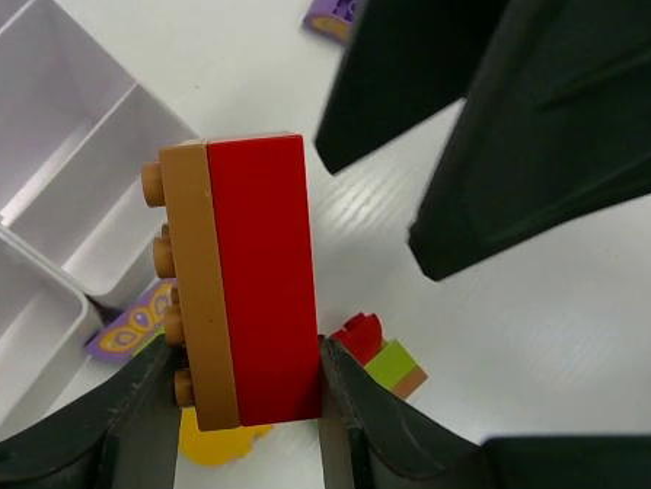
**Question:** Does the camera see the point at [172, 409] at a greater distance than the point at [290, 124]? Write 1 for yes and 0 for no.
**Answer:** 0

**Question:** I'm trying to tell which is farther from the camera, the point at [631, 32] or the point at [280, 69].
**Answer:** point at [280, 69]

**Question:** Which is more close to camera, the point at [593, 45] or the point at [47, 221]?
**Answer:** point at [593, 45]

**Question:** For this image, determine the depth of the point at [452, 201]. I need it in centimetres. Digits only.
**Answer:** 10.8

